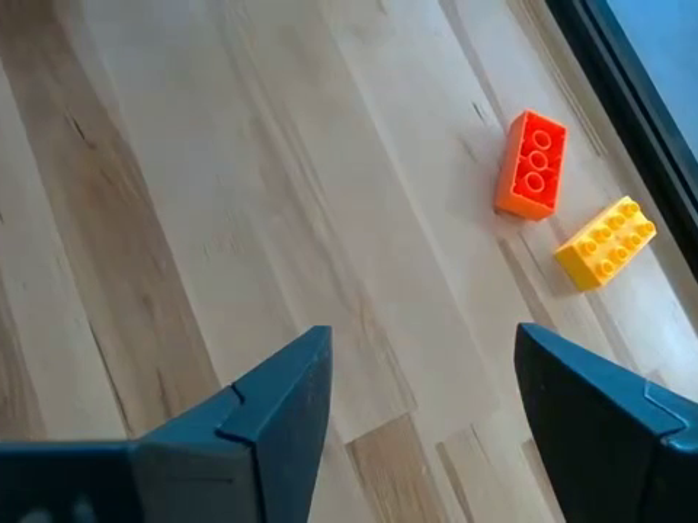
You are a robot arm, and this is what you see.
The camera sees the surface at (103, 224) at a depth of 0.24 meters.
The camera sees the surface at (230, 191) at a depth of 0.26 meters.
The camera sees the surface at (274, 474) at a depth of 0.07 meters.
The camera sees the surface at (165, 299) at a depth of 0.24 meters.
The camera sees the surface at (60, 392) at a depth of 0.22 meters.
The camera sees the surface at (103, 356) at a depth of 0.23 meters.
